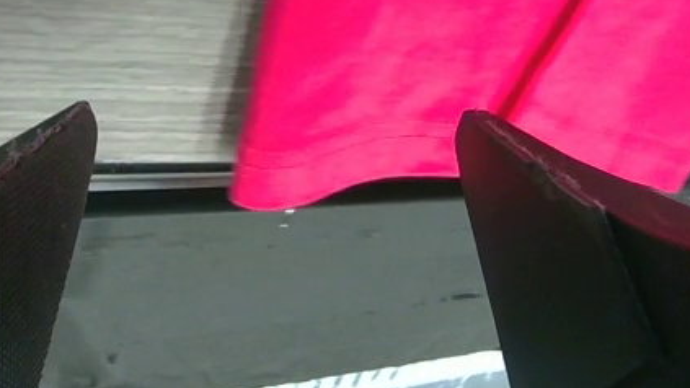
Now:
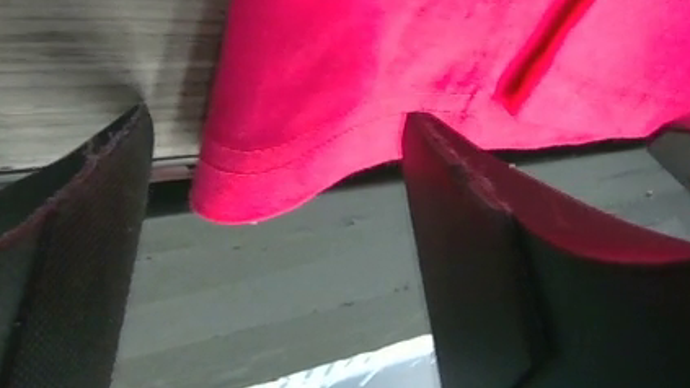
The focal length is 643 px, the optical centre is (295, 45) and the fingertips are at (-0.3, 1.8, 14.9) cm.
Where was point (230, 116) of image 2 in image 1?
[258, 126]
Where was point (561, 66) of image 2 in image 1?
[541, 104]
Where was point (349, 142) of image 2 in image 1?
[354, 156]
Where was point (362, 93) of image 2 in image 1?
[364, 117]
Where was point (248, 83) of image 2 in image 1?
[271, 101]
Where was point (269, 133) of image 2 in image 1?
[287, 139]
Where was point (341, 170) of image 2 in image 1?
[349, 178]
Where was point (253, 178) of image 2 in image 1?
[274, 173]
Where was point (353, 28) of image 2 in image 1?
[352, 64]
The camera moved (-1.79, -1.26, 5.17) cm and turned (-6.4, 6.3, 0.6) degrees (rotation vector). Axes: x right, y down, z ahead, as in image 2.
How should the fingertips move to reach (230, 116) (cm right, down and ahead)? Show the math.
Same point in image 1: (258, 126)
Lens distortion: small
Corrected for the turn = (258, 126) rotated by (6.4, -6.3, -0.6) degrees = (187, 55)
Shift in y = 55 - 116 = -61 px
Pixels from centre = 55 - 45 = 10 px
Depth = (focal length · move down - pixels from centre · move ahead) / shift = (643 · (-1.26) - 10 · 5.17) / (-61) = (-810.18 - 51.7) / (-61) = -861.88 / (-61) = 14.1 cm
Right of the camera = (x - centre x) · depth / focal length = (230 - 295) · 14.1 / 643 = -1.4 cm
Down from the camera = (y - centre y) · depth / focal length = (116 - 45) · 14.1 / 643 = 1.6 cm
Offset = (right, down, depth) - fingertips = (-1.4, 1.6, 14.1) - (-0.3, 1.8, 14.9) = (-1.1, -0.2, -0.8) cm
Would closing now pinch that exact spot? yes
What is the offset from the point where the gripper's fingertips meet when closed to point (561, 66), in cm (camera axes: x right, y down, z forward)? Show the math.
Same point in image 1: (541, 104)
Lens distortion: small
Corrected for the turn = (541, 104) rotated by (6.4, -6.3, -0.6) degrees = (462, 29)
Shift in x = 462 - 561 = -99 px
Pixels from centre = 462 - 295 = 167 px
Depth = (focal length · move right - pixels from centre · move ahead) / shift = (643 · (-1.79) - 167 · 5.17) / (-99) = (-1150.97 - 863.39) / (-99) = -2014.36 / (-99) = 20.3 cm
Right of the camera = (x - centre x) · depth / focal length = (561 - 295) · 20.3 / 643 = 8.4 cm
Down from the camera = (y - centre y) · depth / focal length = (66 - 45) · 20.3 / 643 = 0.7 cm
Offset = (right, down, depth) - fingertips = (8.4, 0.7, 20.3) - (-0.3, 1.8, 14.9) = (8.7, -1.1, 5.4) cm
Would closing now pinch that exact spot? no
